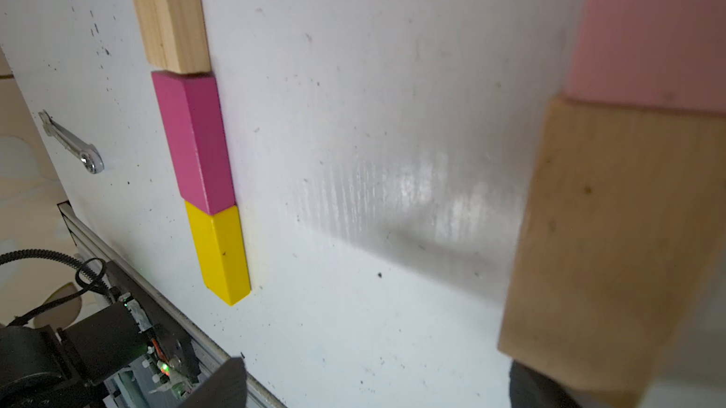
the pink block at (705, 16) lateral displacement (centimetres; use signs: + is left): -4.5
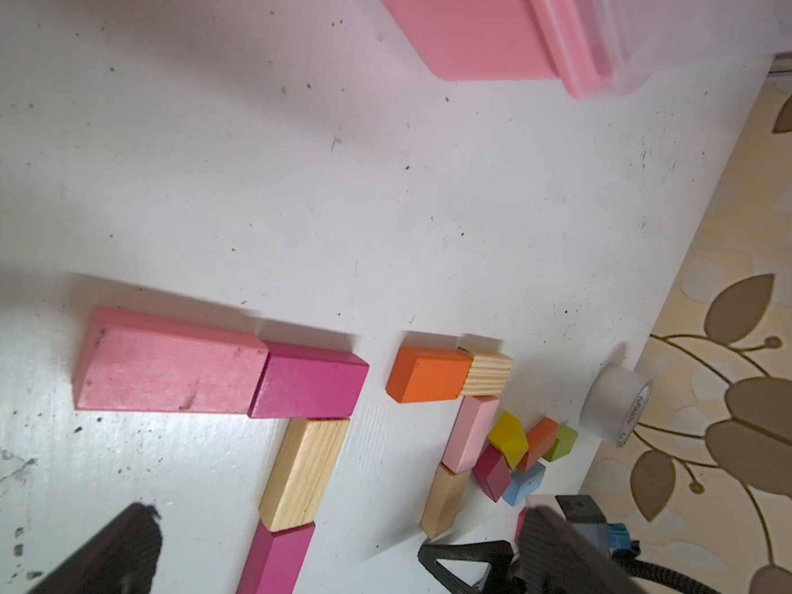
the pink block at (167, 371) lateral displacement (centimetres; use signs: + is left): +6.0
